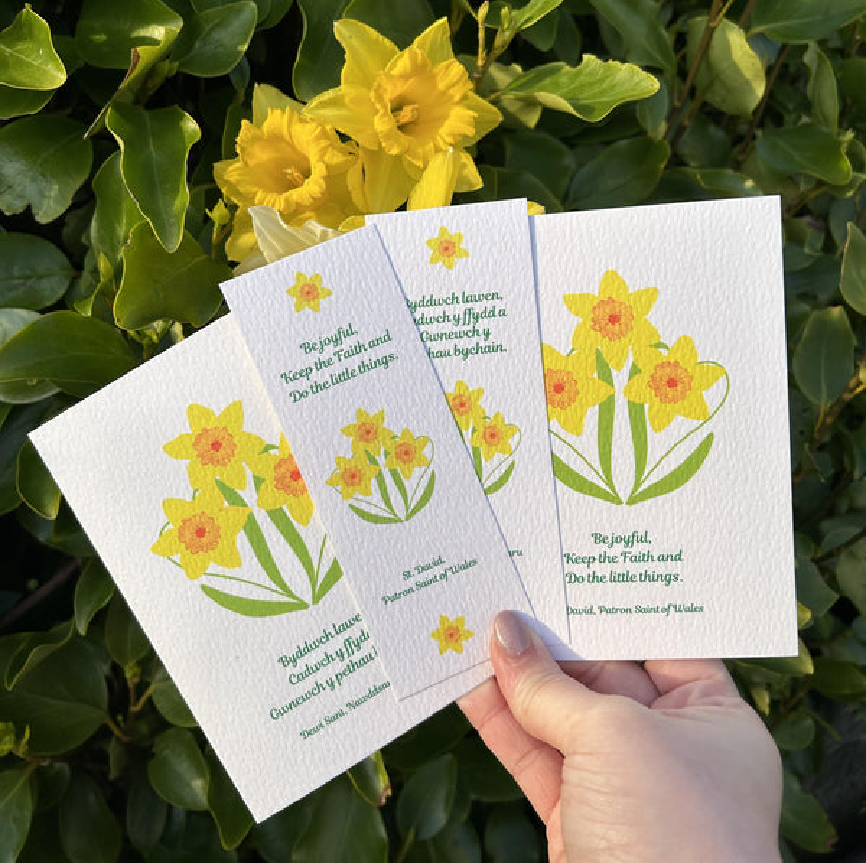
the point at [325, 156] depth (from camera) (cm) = 38
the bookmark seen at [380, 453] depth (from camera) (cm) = 40
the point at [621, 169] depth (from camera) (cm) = 45
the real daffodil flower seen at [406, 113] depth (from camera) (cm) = 39
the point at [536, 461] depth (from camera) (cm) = 41
